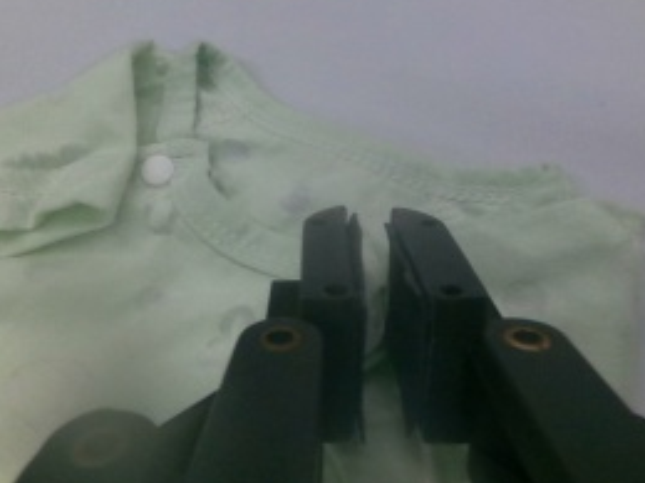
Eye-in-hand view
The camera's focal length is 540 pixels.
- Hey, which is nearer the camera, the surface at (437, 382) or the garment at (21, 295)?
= surface at (437, 382)
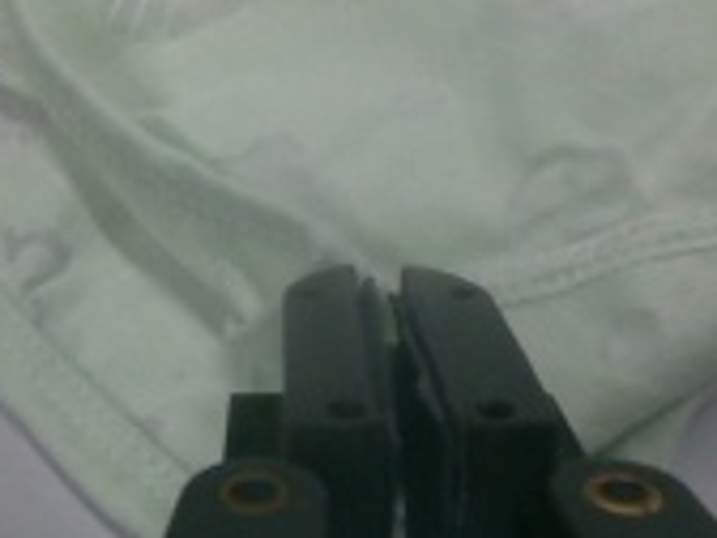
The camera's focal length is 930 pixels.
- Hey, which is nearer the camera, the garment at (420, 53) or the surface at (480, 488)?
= surface at (480, 488)
